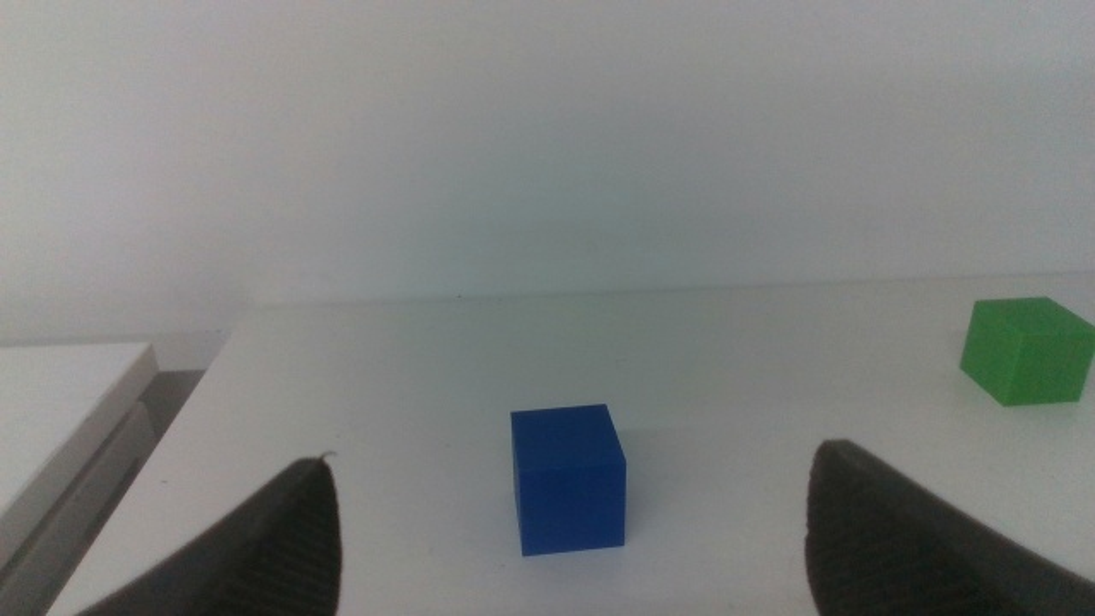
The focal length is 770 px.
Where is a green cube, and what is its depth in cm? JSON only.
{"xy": [1029, 351], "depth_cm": 45.8}
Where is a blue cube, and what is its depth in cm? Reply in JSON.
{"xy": [568, 452], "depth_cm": 36.0}
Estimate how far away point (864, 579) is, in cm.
9.9
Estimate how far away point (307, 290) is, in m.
0.634
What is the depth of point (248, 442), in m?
0.467
